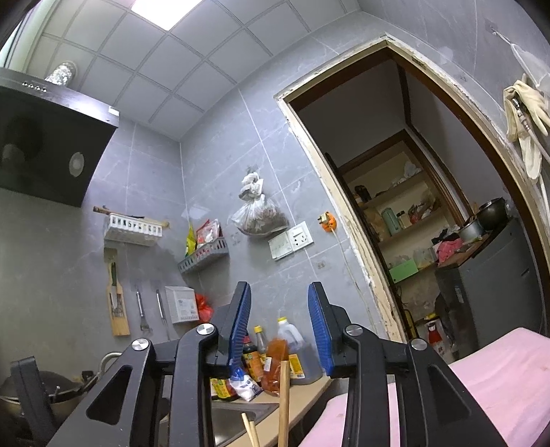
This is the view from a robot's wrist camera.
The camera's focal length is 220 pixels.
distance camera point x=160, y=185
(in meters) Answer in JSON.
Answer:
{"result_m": 1.132}
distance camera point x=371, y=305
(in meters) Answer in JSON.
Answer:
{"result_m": 0.628}
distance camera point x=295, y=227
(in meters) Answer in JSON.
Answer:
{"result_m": 0.818}
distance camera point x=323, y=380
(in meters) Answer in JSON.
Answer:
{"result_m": 0.563}
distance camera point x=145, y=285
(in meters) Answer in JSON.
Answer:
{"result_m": 0.784}
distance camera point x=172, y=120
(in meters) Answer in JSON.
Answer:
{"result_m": 1.289}
